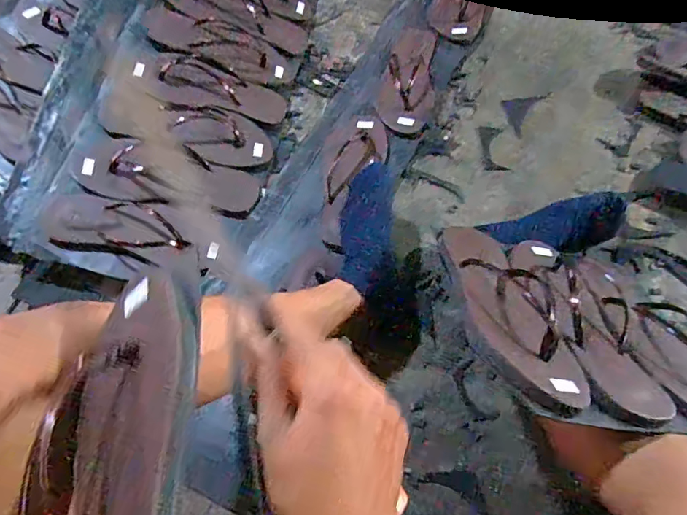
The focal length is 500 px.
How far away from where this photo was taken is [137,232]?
66.4 centimetres

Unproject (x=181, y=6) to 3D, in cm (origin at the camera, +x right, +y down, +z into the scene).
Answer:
(-26.7, -41.3, 81.8)

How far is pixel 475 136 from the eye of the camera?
2.571ft

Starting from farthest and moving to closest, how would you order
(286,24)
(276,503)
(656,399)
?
(286,24)
(656,399)
(276,503)

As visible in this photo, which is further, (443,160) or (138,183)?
(443,160)

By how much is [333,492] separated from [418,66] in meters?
0.719

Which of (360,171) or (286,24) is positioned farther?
(286,24)

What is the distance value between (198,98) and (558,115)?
1.876 feet

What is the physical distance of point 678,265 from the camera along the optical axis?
66.5 centimetres

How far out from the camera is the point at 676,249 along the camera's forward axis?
67.5cm

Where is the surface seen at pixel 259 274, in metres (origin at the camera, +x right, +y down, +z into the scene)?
(-0.111, 0.023, 0.663)

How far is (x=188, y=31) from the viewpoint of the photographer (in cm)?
80.4

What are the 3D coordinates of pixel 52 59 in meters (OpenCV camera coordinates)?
(-0.442, -0.300, 0.753)

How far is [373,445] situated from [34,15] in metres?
0.854

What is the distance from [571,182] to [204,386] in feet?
2.115

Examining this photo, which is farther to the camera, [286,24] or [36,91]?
[286,24]

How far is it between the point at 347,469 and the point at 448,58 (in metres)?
0.759

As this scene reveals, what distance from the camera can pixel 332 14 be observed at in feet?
3.118

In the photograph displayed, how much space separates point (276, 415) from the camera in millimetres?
284

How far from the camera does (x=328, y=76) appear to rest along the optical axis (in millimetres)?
879

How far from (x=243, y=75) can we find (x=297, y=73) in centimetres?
10.3

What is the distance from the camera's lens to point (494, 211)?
2.354ft

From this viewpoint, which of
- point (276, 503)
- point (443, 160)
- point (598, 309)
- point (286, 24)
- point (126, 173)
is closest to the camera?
point (276, 503)
